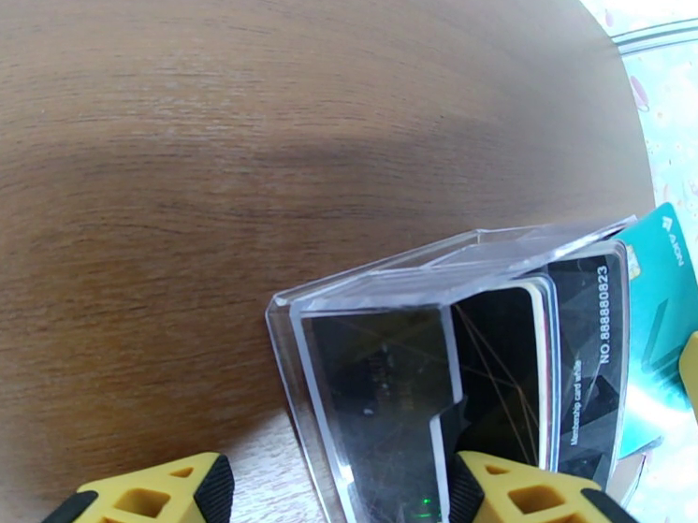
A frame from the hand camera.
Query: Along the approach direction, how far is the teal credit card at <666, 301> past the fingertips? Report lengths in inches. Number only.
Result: 0.9
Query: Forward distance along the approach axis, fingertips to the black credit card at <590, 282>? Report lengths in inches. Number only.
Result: 0.6
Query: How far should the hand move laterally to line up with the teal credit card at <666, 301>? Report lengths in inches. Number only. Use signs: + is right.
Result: +4.1
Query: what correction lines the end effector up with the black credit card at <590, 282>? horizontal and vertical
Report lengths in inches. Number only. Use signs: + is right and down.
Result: (+2.4, -1.7)
